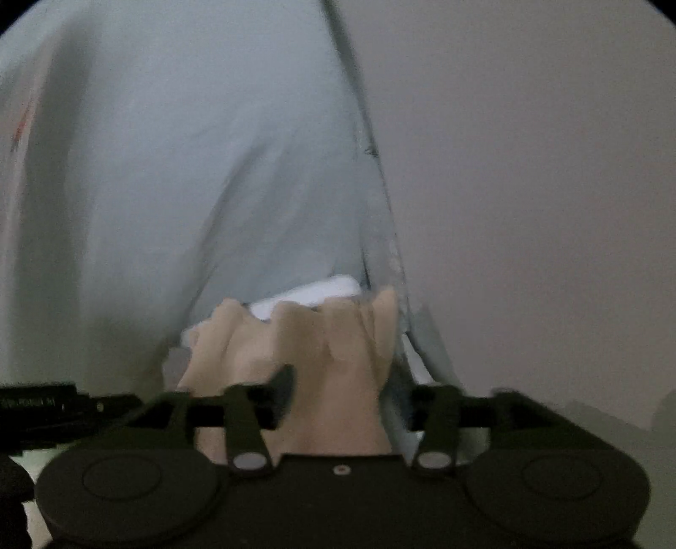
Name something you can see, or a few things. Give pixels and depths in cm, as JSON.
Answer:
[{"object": "plain wall", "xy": [528, 190], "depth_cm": 11.0}]

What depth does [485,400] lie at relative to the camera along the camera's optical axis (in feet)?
0.267

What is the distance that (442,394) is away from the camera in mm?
86

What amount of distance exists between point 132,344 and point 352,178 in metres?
0.335

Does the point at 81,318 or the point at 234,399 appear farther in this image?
the point at 81,318

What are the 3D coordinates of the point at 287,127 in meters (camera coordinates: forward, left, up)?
(0.258, 0.053, 0.154)

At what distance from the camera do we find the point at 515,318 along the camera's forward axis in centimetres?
15.2

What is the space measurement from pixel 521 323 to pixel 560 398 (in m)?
0.046

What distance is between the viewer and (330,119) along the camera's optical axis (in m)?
0.265

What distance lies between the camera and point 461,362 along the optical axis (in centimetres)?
23.2

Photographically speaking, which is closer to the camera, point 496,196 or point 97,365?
point 496,196

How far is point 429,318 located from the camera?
0.273 metres

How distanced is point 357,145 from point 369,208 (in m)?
0.067

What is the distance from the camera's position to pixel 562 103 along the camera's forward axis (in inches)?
2.83

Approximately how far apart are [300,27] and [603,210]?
0.974 ft

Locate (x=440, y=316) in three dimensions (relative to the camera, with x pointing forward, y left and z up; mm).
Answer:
(248, -79, -20)

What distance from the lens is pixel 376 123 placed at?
24.7 cm

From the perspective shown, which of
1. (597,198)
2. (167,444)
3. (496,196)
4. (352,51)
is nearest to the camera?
(167,444)
